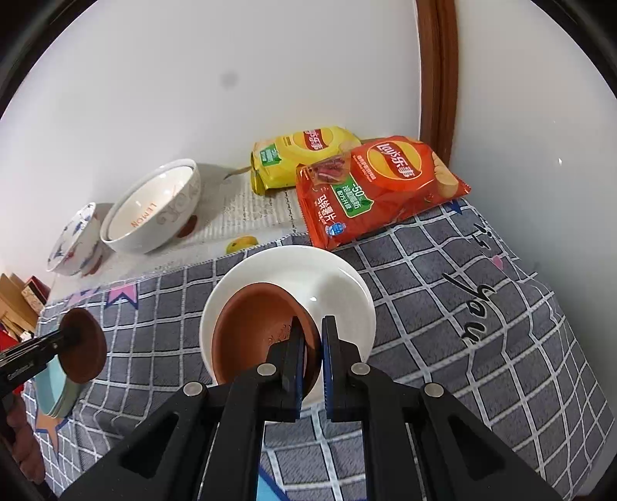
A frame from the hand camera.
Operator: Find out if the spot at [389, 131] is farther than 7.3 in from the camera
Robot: yes
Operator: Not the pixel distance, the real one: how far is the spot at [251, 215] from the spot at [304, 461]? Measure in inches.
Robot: 11.4 in
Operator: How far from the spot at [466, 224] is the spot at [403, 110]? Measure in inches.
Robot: 11.5 in
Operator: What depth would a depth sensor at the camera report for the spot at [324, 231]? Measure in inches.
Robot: 8.8 in
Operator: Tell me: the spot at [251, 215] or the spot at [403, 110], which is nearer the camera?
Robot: the spot at [251, 215]
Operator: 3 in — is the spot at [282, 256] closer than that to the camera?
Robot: no
